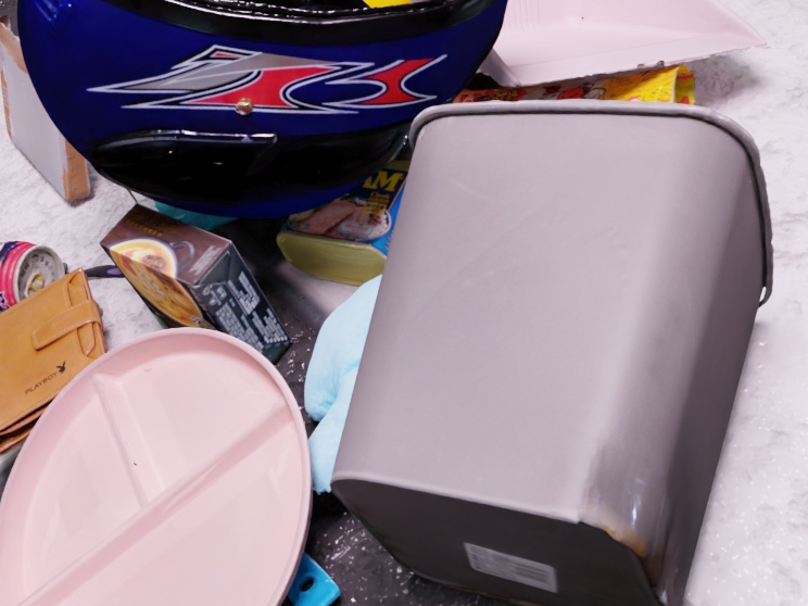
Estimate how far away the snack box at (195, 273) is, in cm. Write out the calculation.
Edge pixels: (102, 247), (277, 316)
Actual span ≈ 13.5 cm
Span in the image = √((277 - 102)² + (316 - 247)²) = 188 px
Focal length ≈ 1000 px
Distance from the camera = focal length × actual span / span in the image = 1000 × 13.5 / 188 = 71.8 cm
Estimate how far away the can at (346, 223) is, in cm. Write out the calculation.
Edge pixels: (276, 240), (407, 170)
Actual span ≈ 11.2 cm
Span in the image = √((407 - 276)² + (240 - 170)²) = 149 px
Distance from the camera = focal length × actual span / span in the image = 1000 × 11.2 / 149 = 75.2 cm
